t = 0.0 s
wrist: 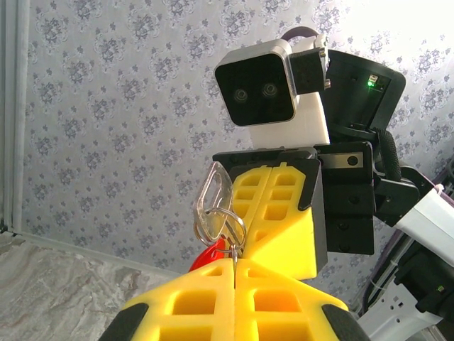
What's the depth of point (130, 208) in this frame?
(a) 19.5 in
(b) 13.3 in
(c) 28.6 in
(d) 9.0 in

c

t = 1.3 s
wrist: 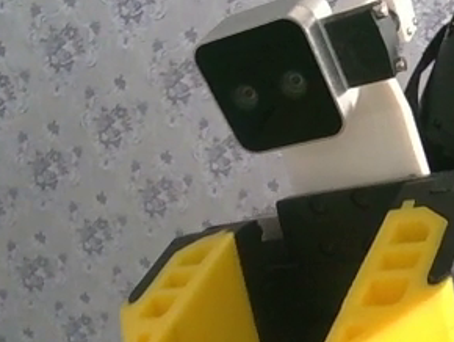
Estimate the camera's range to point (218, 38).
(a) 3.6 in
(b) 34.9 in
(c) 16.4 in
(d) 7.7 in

d

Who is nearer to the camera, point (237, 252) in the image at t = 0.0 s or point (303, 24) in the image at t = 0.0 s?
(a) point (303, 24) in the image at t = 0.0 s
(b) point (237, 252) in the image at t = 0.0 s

b

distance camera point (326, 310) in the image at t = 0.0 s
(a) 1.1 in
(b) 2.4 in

b

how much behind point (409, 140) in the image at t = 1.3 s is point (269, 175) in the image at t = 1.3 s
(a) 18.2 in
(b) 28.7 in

a

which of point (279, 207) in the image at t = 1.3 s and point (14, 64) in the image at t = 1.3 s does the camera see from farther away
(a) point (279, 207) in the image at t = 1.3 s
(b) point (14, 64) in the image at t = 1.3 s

b

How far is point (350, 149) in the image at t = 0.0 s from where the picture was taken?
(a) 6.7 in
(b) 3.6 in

a

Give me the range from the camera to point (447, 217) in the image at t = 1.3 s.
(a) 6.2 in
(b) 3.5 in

a

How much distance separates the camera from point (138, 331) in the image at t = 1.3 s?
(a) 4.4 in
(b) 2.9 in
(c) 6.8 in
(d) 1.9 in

c

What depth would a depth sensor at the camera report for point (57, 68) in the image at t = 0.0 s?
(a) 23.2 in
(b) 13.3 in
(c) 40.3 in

a

